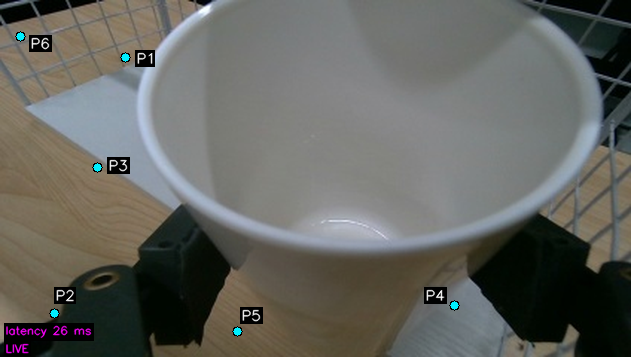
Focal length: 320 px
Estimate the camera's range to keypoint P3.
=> Around 10.0 in.
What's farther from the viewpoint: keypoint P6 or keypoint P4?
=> The farther one is keypoint P6.
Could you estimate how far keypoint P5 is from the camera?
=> It's about 7.0 in away.
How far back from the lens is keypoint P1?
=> 14.5 in, roughly.
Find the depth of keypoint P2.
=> It's roughly 7.0 in from the lens.
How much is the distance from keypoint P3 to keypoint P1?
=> Straight line: 7.1 in.
